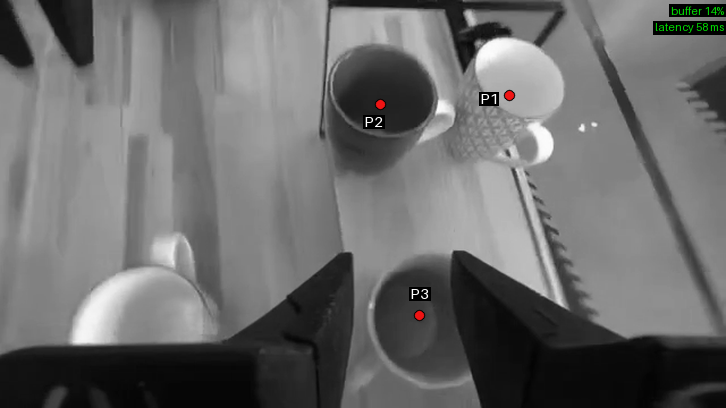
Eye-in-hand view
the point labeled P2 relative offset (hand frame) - 0.00 m to the left, 0.02 m up, 0.25 m forward.
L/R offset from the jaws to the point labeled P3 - 0.03 m to the right.
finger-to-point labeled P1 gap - 0.25 m.
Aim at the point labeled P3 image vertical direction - Down.
